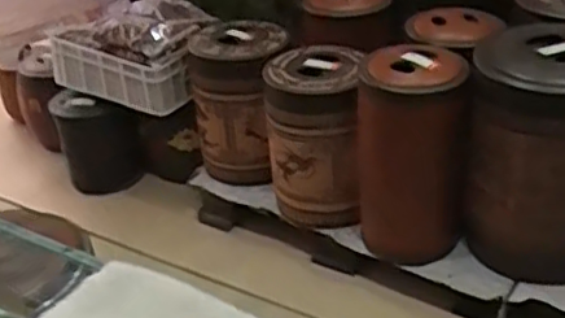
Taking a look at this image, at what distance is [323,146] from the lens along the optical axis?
193.4 centimetres

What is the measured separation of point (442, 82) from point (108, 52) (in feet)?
3.642

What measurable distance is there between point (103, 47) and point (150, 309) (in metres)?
1.766

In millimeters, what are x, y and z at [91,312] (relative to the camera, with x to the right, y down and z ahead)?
(-170, 136, 683)

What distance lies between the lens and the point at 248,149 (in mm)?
2151

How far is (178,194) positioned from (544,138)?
1207mm

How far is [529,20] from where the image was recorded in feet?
6.040

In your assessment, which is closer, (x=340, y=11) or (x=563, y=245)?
(x=563, y=245)

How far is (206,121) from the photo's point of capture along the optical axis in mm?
2187

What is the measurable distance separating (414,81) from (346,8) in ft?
1.652

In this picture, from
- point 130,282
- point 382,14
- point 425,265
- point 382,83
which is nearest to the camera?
point 130,282

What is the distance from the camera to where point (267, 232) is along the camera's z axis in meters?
2.194

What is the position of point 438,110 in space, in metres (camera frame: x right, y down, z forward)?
(0.356, -0.110, 1.696)

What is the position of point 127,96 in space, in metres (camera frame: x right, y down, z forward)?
(-0.474, -0.191, 2.353)

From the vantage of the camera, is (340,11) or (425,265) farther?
(340,11)

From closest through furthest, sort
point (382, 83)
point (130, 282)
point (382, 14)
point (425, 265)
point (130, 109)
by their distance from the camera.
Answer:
point (130, 282) < point (382, 83) < point (425, 265) < point (382, 14) < point (130, 109)

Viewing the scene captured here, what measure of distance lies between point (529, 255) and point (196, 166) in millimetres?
1137

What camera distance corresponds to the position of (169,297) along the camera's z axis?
691 mm

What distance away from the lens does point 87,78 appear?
95.23 inches

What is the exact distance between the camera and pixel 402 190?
185.1 centimetres

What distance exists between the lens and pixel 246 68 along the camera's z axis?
2.160 metres

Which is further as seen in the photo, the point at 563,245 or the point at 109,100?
the point at 109,100

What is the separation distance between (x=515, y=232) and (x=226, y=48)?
2.962ft
